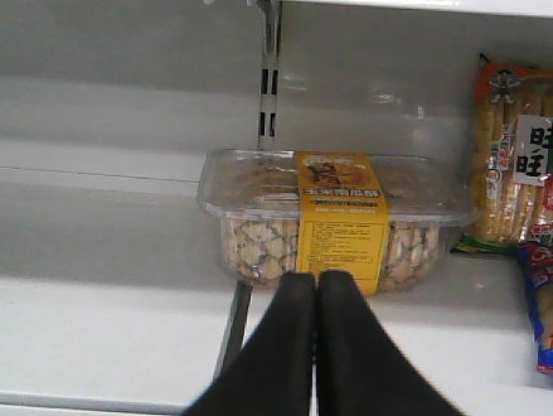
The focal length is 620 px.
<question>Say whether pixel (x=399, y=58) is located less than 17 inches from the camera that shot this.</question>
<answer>nope</answer>
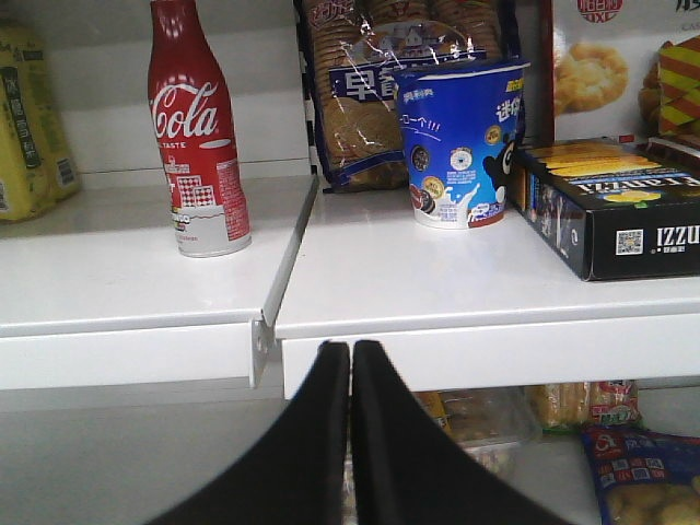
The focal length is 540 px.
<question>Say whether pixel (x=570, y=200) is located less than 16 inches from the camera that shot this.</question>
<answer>yep</answer>
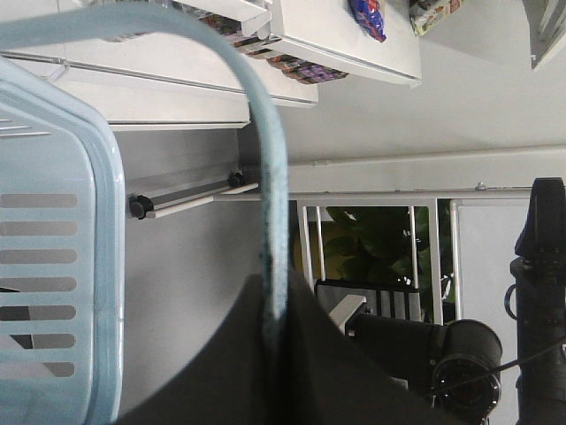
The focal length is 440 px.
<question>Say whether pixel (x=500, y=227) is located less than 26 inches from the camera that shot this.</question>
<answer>nope</answer>
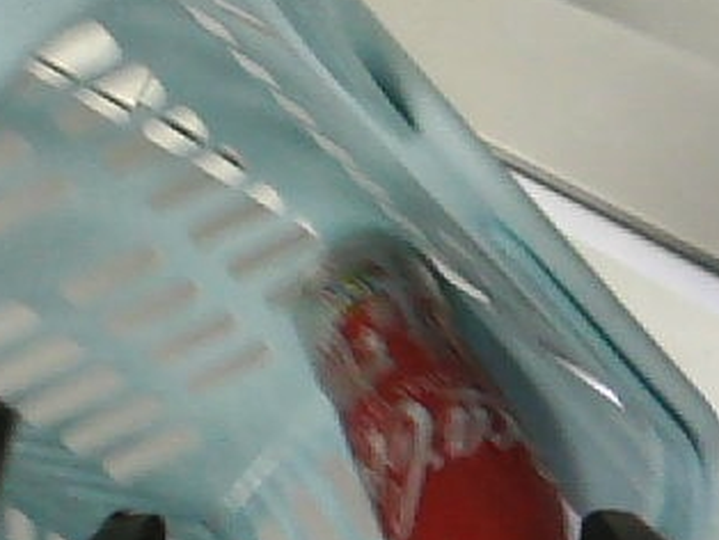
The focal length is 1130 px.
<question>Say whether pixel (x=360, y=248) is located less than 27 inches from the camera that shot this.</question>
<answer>yep</answer>
